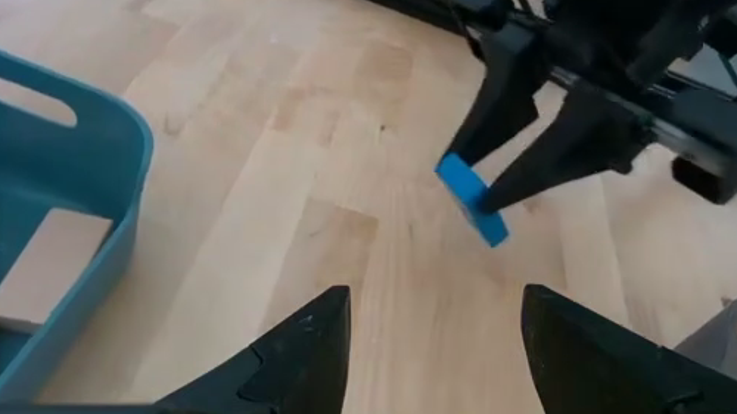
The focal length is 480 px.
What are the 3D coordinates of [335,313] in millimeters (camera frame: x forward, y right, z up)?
(88, -6, -20)

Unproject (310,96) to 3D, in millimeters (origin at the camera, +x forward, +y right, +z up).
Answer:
(383, -45, 87)

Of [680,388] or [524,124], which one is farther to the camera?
[524,124]

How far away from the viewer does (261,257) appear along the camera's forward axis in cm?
27.8

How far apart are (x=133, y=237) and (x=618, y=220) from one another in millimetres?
358

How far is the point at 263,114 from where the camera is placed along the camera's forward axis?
35.6cm

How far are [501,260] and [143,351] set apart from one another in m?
0.224

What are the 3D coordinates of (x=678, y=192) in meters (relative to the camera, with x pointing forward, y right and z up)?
(0.442, 0.296, 0.014)

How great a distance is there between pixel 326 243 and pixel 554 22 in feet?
0.578

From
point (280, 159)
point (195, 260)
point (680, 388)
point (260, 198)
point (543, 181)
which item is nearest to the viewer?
point (680, 388)

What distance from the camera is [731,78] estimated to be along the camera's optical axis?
60.4 cm

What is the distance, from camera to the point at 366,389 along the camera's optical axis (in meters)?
0.243

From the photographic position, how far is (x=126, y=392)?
8.43 inches

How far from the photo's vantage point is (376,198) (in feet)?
1.087

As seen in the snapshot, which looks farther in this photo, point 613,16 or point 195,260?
point 195,260

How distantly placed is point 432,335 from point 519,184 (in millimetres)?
100

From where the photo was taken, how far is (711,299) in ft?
1.173

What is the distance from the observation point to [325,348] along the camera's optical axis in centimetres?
7.8

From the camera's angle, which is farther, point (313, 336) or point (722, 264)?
point (722, 264)

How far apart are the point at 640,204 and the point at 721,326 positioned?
183mm

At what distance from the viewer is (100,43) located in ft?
1.175

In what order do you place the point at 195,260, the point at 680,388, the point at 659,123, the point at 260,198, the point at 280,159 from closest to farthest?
the point at 680,388 → the point at 659,123 → the point at 195,260 → the point at 260,198 → the point at 280,159
